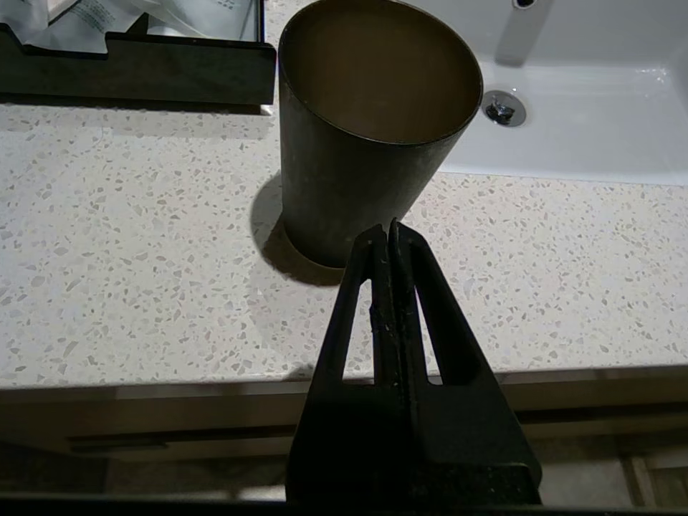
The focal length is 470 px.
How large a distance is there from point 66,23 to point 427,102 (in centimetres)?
20.6

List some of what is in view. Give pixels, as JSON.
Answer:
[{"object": "dark cup", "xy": [371, 129]}]

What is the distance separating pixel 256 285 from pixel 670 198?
0.962 feet

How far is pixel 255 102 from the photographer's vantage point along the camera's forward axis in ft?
0.930

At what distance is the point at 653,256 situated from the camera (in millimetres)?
297

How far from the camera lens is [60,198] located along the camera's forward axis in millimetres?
245

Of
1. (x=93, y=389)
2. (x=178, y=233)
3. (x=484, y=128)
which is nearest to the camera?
(x=93, y=389)

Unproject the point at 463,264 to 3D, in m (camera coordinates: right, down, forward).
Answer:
(0.070, 0.004, 0.270)

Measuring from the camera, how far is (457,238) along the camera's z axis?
0.278m

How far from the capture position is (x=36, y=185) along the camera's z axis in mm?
246

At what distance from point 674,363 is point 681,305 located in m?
0.041

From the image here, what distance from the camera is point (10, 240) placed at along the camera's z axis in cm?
23.0

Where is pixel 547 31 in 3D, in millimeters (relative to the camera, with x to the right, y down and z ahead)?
(243, -270, 553)

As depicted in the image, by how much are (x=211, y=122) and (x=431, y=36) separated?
151 mm

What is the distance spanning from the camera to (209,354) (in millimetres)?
222

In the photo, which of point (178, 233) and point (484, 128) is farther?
point (484, 128)

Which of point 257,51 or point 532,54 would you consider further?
point 532,54

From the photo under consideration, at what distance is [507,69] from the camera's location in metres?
0.588
